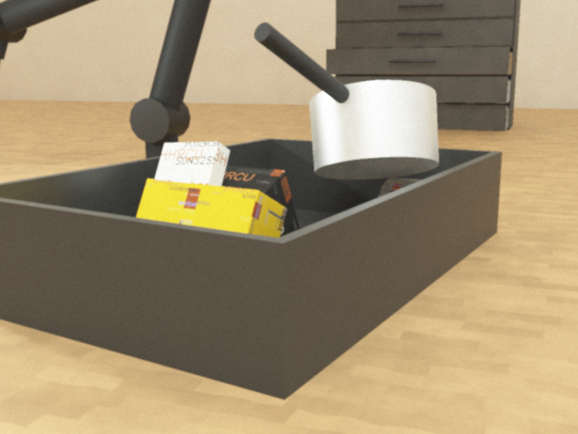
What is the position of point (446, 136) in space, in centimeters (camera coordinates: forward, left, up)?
(236.7, -54.8, 28.0)

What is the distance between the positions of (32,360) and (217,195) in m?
0.250

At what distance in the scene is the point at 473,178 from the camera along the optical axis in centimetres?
86.8

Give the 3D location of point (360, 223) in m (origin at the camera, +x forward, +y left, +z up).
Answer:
(0.588, -0.062, -0.005)

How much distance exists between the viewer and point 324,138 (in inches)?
34.37

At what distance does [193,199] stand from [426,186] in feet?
0.823

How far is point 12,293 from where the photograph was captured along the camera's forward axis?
65.4 centimetres

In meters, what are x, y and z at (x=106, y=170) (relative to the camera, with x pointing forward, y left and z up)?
(0.852, 0.228, 0.058)

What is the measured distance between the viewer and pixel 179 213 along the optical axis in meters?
0.744

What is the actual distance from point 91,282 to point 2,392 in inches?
4.52

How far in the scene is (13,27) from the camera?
140.3 cm

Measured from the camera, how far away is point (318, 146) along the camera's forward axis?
0.887 meters

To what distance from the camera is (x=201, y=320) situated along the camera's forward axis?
0.534m

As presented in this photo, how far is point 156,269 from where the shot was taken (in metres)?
0.549

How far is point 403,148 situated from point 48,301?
0.446 m

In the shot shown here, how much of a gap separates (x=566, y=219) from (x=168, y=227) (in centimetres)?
77.0

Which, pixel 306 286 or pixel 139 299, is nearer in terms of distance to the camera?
pixel 306 286

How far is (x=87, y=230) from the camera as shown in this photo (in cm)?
58.3

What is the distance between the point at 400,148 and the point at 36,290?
0.448 meters
